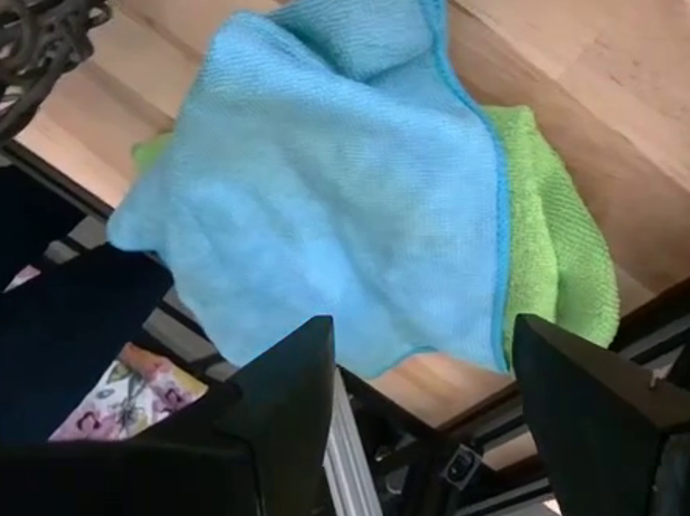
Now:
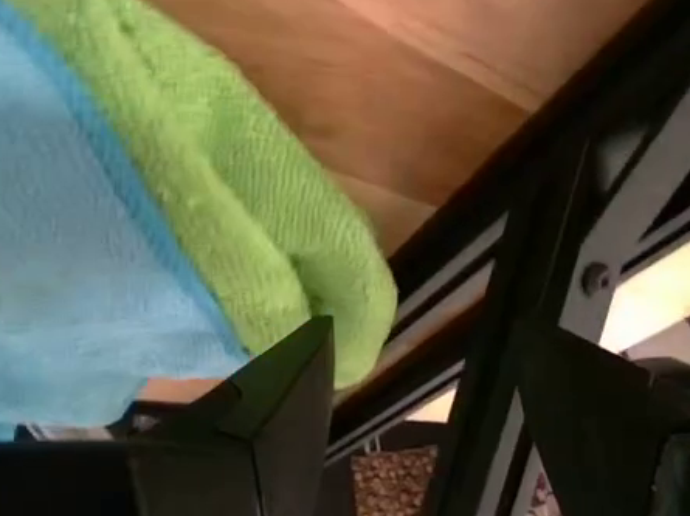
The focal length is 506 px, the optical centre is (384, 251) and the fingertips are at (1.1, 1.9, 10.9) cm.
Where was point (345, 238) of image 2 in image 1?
[600, 270]
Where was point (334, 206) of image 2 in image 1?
[599, 249]
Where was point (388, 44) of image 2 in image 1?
[656, 173]
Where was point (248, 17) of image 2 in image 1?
[579, 141]
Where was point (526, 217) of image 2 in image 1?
out of view
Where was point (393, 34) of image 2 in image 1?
[660, 168]
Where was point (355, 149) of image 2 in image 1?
[614, 234]
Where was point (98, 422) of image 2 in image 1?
[358, 369]
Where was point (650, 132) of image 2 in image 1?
out of view
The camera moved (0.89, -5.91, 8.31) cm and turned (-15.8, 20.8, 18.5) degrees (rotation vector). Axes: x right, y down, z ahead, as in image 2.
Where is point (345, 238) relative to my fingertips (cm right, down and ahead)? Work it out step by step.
In image 1: (600, 270)
Lens distortion: small
Corrected for the turn = (600, 270) rotated by (15.8, -20.8, -18.5) degrees = (384, 94)
Shift in y = 94 - 238 = -144 px
Pixels from centre = 94 - 251 = -157 px
Depth = (focal length · move down - pixels from centre · move ahead) / shift = (506 · (-5.91) - (-157) · 8.31) / (-144) = (-2990.46 - (-1304.67)) / (-144) = -1685.79 / (-144) = 11.7 cm
Right of the camera = (x - centre x) · depth / focal length = (345 - 384) · 11.7 / 506 = -0.9 cm
Down from the camera = (y - centre y) · depth / focal length = (238 - 251) · 11.7 / 506 = -0.3 cm
From the fingertips = (right, down, depth) - fingertips = (-0.9, -0.3, 11.7) - (1.1, 1.9, 10.9) = (-2.0, -2.2, 0.8) cm
Would closing now pinch that exact spot? maybe
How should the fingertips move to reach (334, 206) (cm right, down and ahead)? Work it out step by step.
In image 1: (599, 249)
Lens distortion: small
Corrected for the turn = (599, 249) rotated by (15.8, -20.8, -18.5) degrees = (378, 74)
Shift in y = 74 - 206 = -132 px
Pixels from centre = 74 - 251 = -177 px
Depth = (focal length · move down - pixels from centre · move ahead) / shift = (506 · (-5.91) - (-177) · 8.31) / (-132) = (-2990.46 - (-1470.87)) / (-132) = -1519.59 / (-132) = 11.5 cm
Right of the camera = (x - centre x) · depth / focal length = (334 - 384) · 11.5 / 506 = -1.1 cm
Down from the camera = (y - centre y) · depth / focal length = (206 - 251) · 11.5 / 506 = -1.0 cm
From the fingertips = (right, down, depth) - fingertips = (-1.1, -1.0, 11.5) - (1.1, 1.9, 10.9) = (-2.2, -2.9, 0.6) cm
Would closing now pinch that exact spot? no
